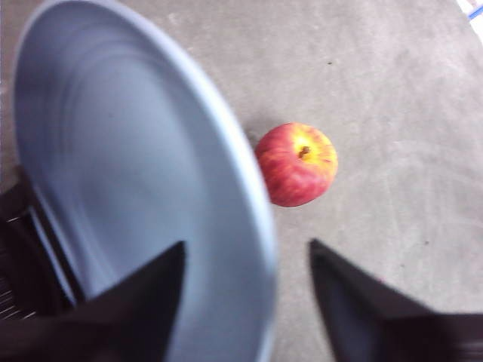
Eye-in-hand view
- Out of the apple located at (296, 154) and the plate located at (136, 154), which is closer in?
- Looking at the apple located at (296, 154) and the plate located at (136, 154), the camera sits closer to the plate.
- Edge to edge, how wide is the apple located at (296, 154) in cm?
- Measured across, the apple located at (296, 154) comes to 7 cm.
